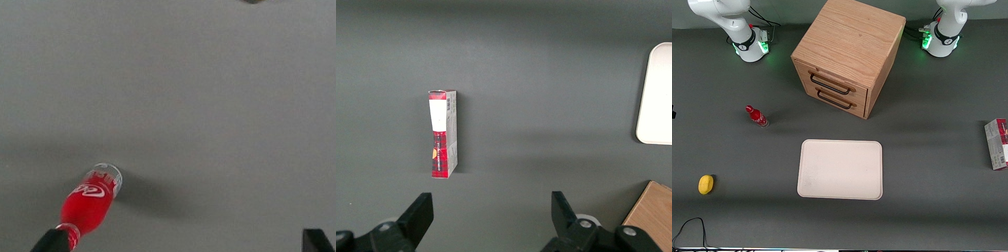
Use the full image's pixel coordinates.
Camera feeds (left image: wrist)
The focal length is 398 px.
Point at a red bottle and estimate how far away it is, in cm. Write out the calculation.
Position in the image: (88, 198)
Opposite edges: (73, 189), (104, 217)
Span in pixels = √((104 - 73)² + (217 - 189)²) = 42 px
Real span ≈ 5.3 cm
Depth = focal length · real span / span in pixels = 398 · 5.3 / 42 = 50.2 cm
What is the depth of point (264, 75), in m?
0.577
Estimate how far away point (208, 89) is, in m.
0.578
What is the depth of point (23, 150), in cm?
58.9
